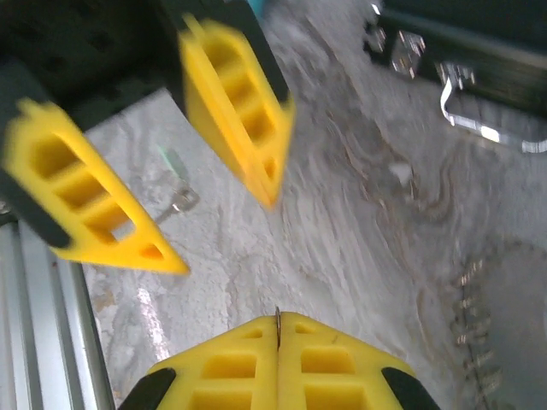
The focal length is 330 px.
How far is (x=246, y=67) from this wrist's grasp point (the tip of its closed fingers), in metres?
0.082

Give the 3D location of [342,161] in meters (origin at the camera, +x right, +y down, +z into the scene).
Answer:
(0.063, -0.042, 0.313)

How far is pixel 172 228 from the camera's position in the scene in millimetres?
303

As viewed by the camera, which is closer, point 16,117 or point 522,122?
point 16,117

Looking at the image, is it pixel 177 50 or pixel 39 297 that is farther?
pixel 39 297

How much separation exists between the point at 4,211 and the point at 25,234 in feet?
0.101

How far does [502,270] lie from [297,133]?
210mm

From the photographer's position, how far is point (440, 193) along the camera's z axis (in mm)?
286

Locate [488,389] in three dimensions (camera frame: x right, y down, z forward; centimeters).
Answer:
(14.1, 12.1, 21.8)

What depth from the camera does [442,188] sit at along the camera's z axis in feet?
0.944

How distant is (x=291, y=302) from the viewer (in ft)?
0.851

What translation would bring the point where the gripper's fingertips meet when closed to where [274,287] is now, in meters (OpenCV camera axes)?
(-0.001, 0.030, 0.174)

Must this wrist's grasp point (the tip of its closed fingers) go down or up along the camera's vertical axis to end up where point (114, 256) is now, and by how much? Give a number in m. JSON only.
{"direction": "up", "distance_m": 0.020}

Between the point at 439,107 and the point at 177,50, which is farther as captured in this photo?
the point at 439,107

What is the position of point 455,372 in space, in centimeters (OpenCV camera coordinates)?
(12.2, 11.4, 22.4)

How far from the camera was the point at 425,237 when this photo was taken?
0.270m

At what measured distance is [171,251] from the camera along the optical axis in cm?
10.4

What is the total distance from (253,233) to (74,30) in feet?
0.691

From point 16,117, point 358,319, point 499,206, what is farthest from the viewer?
point 499,206

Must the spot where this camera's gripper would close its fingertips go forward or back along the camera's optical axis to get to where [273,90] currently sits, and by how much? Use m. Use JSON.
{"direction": "forward", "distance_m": 0.020}

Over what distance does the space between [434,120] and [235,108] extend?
274mm

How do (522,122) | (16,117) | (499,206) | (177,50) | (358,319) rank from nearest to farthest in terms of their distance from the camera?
(16,117)
(177,50)
(358,319)
(499,206)
(522,122)

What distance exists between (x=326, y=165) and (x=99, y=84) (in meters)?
0.219

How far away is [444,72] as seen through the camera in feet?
1.026

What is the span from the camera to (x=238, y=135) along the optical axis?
4.26 inches

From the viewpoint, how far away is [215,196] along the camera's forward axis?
313 millimetres

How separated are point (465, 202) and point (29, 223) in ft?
0.972
